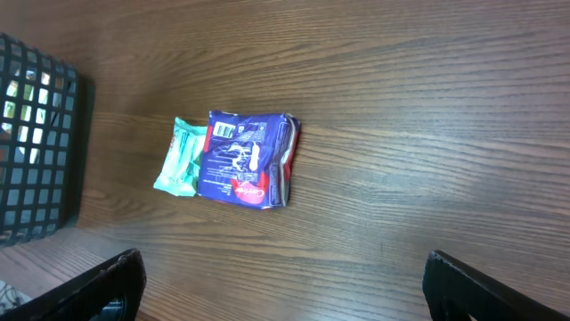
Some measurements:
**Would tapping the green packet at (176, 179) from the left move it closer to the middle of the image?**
Yes.

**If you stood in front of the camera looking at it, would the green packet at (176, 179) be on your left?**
No.

